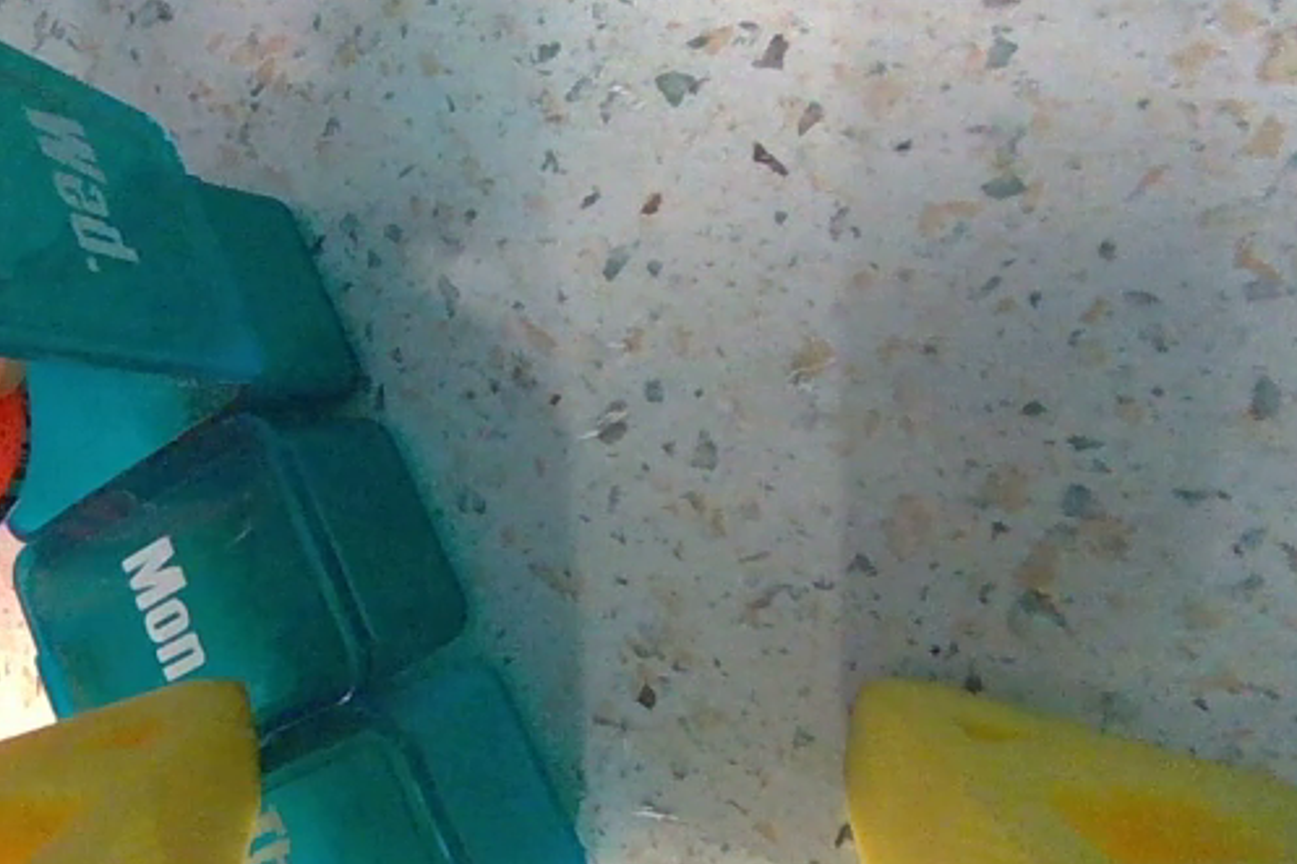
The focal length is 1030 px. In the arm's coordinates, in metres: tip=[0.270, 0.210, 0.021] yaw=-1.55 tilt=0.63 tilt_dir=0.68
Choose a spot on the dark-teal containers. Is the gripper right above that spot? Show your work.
Dark-teal containers: pixel (259, 578)
Spot straight below the gripper: (603, 691)
Gap right in the image ≈ -0.026 m
Gap up in the image ≈ 0.014 m
Image right, in the arm's axes = (cos(yaw), sin(yaw)) = (cos(-1.55), sin(-1.55)) = (0.021, -1.000)
Image up, in the arm's axes = (-sin(yaw), cos(yaw)) = (1.000, 0.021)
Move = gap right × image right + gap up × image up = -0.026 × (0.021, -1.000) + 0.014 × (1.000, 0.021) = (0.013, 0.026) m
New position = tip + move = (0.270, 0.210) + (0.013, 0.026) = (0.283, 0.236) m
Length of the move = √(0.013² + 0.026²) = 0.029 m
Lined up (within 0.02 m)? 0.029 ≥ 0.02, so no
